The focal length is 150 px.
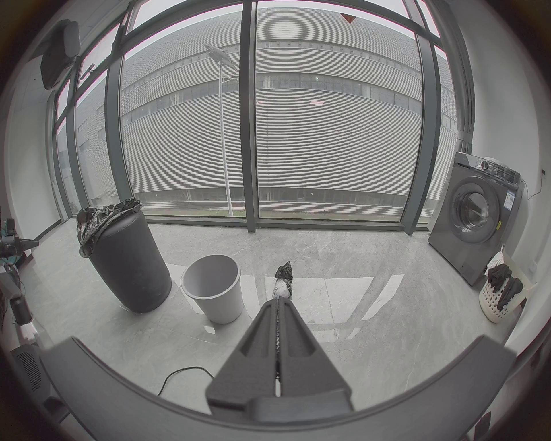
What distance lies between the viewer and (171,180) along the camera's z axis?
3.706 feet

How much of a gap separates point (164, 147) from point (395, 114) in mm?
1881

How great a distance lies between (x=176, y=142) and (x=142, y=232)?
87.6 centimetres

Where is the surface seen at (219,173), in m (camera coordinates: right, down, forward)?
(-0.455, -0.381, 1.100)

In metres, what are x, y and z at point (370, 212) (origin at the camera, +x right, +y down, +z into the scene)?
(0.835, -0.076, 1.190)

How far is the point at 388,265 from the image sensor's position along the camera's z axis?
81.7 centimetres

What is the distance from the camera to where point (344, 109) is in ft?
2.69

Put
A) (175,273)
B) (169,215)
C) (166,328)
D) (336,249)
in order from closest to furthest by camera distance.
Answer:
(166,328)
(175,273)
(336,249)
(169,215)

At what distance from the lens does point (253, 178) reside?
1029mm

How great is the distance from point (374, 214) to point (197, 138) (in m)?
1.61

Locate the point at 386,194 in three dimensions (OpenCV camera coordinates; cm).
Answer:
(95.9, -23.6, 109.9)

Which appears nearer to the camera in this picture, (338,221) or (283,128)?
(283,128)

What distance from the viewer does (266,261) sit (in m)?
0.89

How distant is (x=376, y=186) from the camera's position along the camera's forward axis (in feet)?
3.52

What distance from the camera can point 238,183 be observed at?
1.14 metres

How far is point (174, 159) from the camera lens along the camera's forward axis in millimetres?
1039

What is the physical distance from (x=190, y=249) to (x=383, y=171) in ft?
5.22

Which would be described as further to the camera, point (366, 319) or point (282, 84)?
point (282, 84)

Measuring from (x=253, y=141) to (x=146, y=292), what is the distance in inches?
41.02

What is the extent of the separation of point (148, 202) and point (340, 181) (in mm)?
1832

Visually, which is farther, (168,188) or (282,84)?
(168,188)

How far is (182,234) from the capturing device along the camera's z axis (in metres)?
1.10

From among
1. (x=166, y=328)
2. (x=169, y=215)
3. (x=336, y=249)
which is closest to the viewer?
(x=166, y=328)
